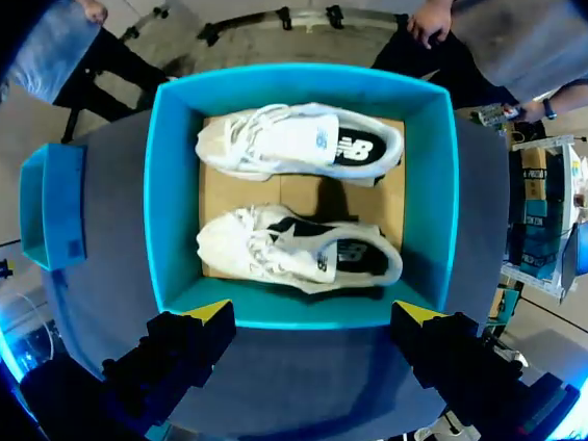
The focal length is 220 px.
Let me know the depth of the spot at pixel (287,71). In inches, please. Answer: 8 inches
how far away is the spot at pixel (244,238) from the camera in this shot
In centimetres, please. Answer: 27 centimetres
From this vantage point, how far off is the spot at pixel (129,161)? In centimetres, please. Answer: 36 centimetres
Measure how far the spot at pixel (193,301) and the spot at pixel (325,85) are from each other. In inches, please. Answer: 13 inches
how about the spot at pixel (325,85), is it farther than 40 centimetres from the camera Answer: No
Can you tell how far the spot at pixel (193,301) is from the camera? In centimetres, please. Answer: 27 centimetres
